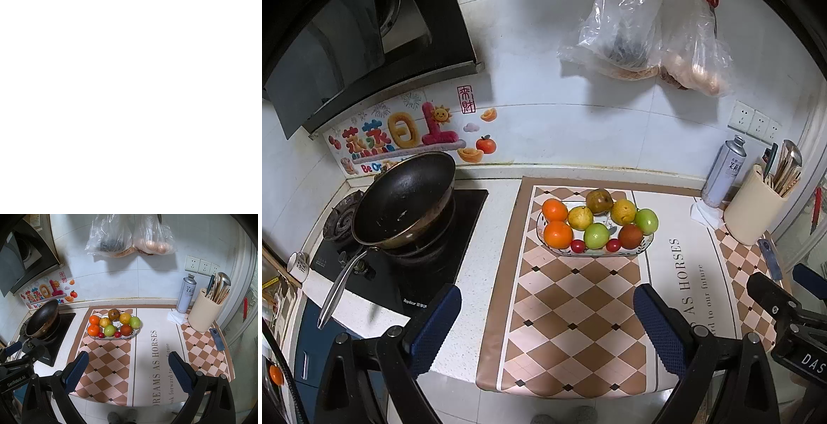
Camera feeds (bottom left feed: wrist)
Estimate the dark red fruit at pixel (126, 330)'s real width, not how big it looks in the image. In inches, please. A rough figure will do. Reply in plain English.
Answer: Edge to edge, the dark red fruit at pixel (126, 330) spans 2 in.
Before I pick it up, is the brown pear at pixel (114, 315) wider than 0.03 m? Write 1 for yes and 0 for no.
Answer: 1
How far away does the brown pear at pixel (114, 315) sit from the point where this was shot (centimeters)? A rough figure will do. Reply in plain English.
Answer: From where the picture was taken, the brown pear at pixel (114, 315) is about 48 cm away.
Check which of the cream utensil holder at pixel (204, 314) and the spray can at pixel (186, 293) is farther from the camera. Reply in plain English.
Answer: Comparing how far the cream utensil holder at pixel (204, 314) and the spray can at pixel (186, 293) are from the camera, the farther is the spray can.
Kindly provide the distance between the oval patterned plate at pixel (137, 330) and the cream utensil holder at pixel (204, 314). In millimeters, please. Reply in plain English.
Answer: The vector from the oval patterned plate at pixel (137, 330) to the cream utensil holder at pixel (204, 314) has a length of 343 mm.
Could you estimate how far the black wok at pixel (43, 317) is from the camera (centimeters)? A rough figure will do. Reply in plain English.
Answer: The depth of the black wok at pixel (43, 317) is 53 cm.
